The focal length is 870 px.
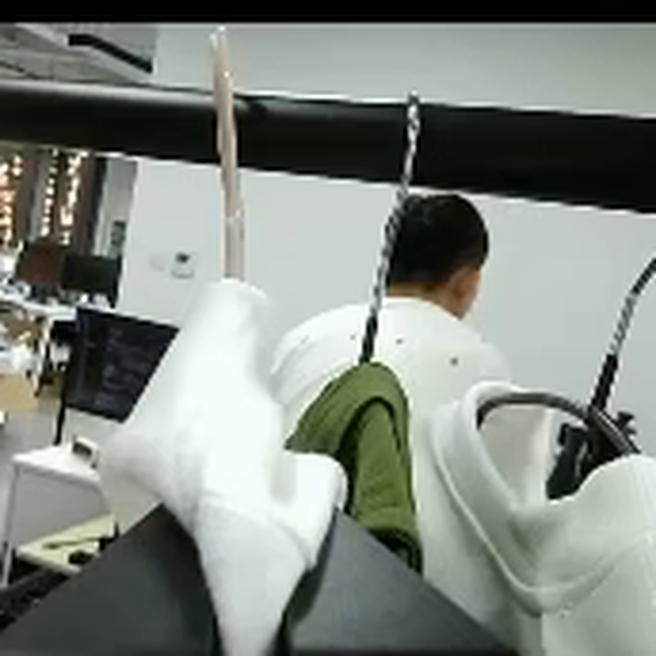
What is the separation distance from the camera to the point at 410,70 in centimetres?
403.5

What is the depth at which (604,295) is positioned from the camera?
3.612m

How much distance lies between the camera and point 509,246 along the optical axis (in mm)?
3730

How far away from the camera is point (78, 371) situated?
127.69 inches

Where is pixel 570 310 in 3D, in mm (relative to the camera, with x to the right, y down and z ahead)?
(966, -65, 3643)

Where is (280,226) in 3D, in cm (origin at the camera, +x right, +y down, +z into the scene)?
(-23.6, -49.5, 433.5)

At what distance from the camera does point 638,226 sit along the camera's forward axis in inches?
141.63

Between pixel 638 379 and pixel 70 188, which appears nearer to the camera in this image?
pixel 638 379

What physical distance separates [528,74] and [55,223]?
3.434 meters

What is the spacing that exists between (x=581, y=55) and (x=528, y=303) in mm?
1070

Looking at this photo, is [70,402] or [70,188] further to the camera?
[70,188]

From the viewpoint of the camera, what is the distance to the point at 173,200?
4.751 meters

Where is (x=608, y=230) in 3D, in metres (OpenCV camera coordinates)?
(1.101, -0.380, 3.632)

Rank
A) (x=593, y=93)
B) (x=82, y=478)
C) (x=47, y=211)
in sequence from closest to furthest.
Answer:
(x=82, y=478) → (x=593, y=93) → (x=47, y=211)

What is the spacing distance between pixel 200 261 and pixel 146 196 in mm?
492

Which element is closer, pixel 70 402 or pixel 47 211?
pixel 70 402

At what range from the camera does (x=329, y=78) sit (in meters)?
4.122

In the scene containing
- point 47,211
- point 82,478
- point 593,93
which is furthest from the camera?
point 47,211

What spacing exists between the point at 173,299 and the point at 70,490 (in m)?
2.078

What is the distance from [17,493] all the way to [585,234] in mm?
2405

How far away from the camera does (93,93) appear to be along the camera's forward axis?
355mm

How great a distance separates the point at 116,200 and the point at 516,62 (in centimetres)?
297.1

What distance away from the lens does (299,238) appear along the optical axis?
14.082ft
